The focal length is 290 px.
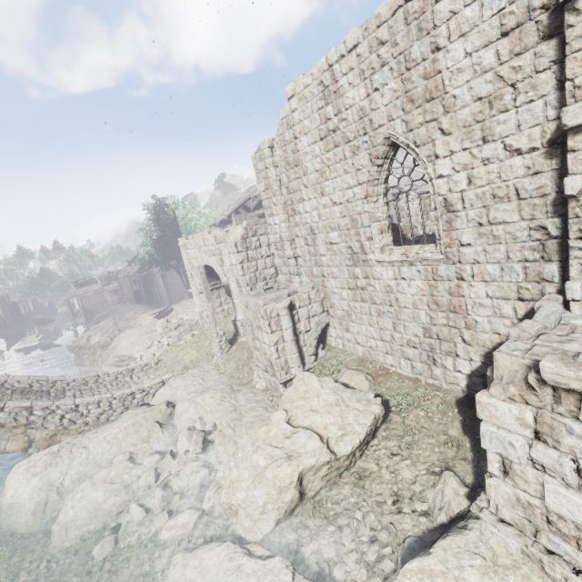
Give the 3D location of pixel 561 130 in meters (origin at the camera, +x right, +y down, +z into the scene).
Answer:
(4.64, -2.75, 4.99)

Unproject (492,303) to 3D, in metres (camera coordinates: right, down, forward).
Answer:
(4.61, 0.28, 6.66)

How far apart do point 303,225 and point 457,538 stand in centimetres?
950

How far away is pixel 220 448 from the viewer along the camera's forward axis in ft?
30.8

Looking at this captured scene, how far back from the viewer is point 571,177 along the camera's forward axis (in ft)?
15.6

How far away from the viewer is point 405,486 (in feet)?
21.1

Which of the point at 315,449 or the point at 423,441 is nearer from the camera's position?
the point at 315,449

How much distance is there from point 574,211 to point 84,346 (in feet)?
106

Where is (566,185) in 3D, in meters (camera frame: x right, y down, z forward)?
(4.56, -1.76, 4.83)

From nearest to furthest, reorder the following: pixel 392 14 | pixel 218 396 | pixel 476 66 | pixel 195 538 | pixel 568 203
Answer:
pixel 568 203, pixel 476 66, pixel 392 14, pixel 195 538, pixel 218 396

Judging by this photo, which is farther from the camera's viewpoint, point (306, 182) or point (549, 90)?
point (306, 182)

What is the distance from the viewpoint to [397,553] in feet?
18.0

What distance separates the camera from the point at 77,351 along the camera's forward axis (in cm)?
2606

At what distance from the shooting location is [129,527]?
823 centimetres

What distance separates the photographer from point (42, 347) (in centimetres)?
4834

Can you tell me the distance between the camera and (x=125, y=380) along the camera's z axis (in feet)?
54.2

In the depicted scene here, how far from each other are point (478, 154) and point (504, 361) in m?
4.31

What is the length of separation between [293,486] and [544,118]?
8.57 metres

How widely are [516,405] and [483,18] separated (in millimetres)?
6770

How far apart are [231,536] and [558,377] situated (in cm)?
754

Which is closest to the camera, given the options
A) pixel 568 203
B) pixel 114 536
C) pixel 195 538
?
pixel 568 203

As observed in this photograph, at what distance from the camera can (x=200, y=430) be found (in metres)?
10.5

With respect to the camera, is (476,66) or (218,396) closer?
(476,66)
